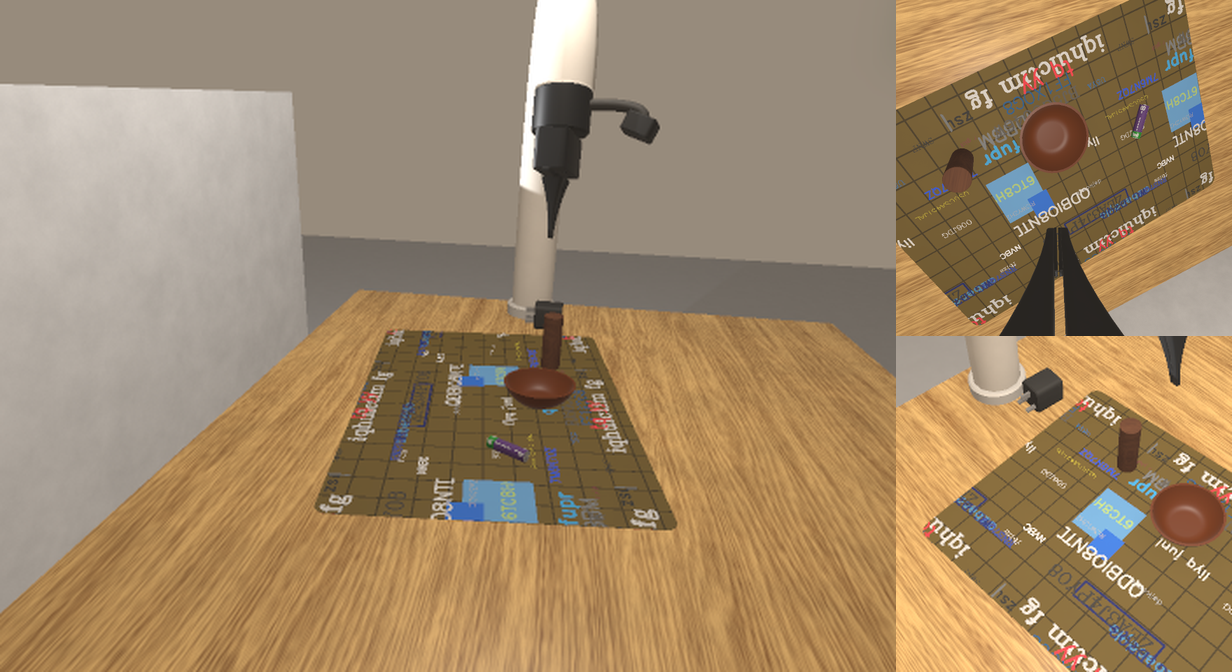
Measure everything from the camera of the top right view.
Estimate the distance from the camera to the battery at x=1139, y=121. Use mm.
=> 368
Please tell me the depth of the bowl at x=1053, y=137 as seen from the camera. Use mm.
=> 343
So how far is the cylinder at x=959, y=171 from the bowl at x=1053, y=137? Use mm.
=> 143
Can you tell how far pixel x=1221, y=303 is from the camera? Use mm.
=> 574
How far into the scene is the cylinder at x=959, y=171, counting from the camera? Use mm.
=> 242
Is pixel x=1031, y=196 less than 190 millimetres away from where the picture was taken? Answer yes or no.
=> No
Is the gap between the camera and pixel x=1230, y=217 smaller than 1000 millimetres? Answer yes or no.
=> Yes
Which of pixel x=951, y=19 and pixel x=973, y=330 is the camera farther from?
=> pixel x=973, y=330
